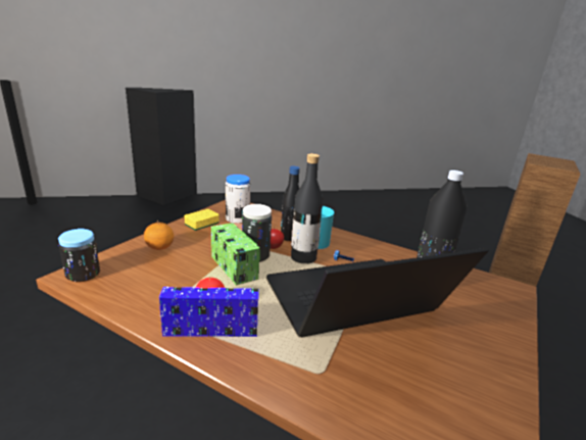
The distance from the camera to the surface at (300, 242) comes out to 105.2 centimeters.
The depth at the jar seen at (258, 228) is 101.7 centimeters.
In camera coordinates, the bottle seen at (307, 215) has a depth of 101.8 centimeters.
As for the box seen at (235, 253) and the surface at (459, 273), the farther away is the box seen at (235, 253).
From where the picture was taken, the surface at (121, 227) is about 273.8 centimeters away.
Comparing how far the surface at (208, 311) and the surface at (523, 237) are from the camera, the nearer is the surface at (208, 311).
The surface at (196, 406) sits 141.8 centimeters from the camera.
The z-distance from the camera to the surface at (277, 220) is 135.0 centimeters.
